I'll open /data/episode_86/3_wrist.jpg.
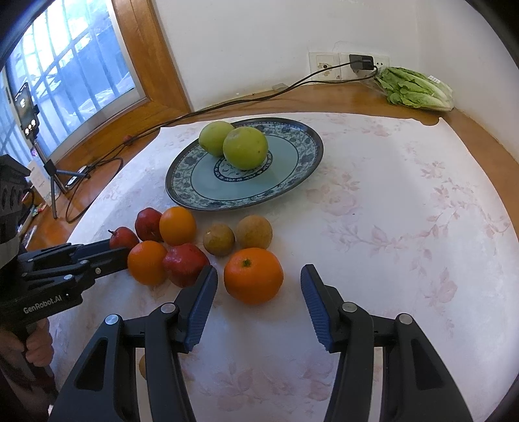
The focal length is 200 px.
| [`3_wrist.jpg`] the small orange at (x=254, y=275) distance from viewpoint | 4.2 in. |
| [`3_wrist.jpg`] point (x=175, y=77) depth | 14.5 in. |
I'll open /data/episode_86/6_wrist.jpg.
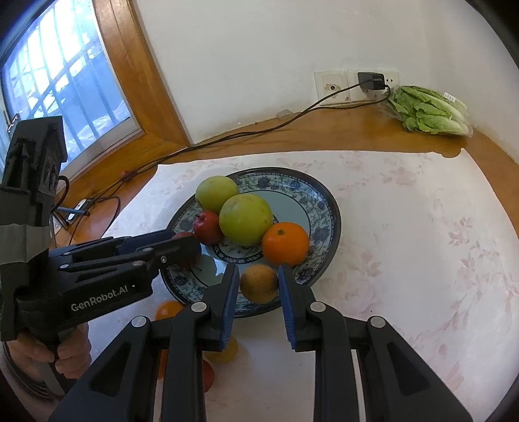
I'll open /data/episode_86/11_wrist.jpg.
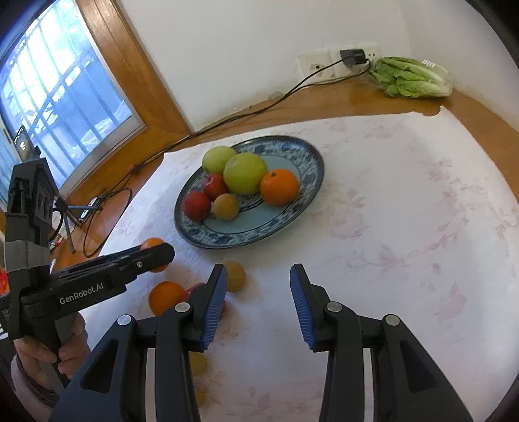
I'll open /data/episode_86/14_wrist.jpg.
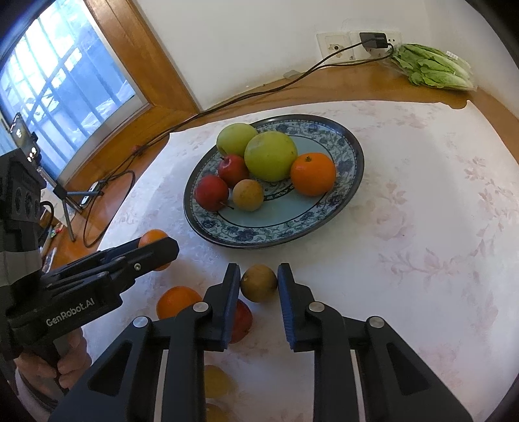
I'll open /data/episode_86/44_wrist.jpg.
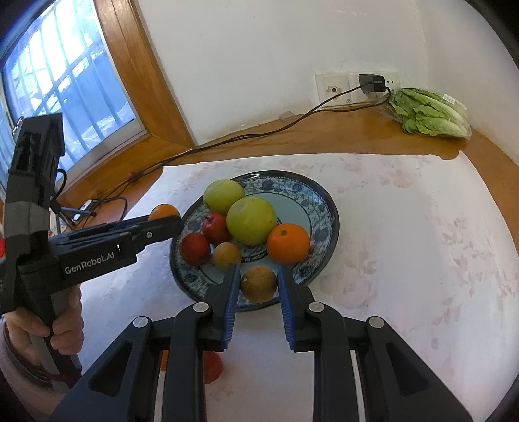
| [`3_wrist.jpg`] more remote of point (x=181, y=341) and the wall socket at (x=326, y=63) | The wall socket at (x=326, y=63). |
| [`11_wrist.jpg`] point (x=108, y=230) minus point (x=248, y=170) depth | 5.8 in. |
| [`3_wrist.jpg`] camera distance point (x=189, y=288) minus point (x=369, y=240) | -1.7 in. |
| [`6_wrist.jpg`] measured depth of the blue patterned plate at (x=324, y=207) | 7.0 in. |
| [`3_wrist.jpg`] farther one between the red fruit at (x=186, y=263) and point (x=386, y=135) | Point (x=386, y=135). |
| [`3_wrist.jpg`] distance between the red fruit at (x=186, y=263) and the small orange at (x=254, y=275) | 1.9 in. |
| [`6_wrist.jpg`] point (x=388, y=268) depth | 5.2 in. |
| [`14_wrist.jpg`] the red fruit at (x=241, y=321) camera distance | 4.2 in. |
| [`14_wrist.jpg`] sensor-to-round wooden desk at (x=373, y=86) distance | 10.2 in. |
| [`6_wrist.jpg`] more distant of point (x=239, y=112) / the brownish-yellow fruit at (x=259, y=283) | Point (x=239, y=112). |
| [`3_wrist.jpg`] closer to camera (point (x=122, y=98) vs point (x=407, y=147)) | Point (x=407, y=147). |
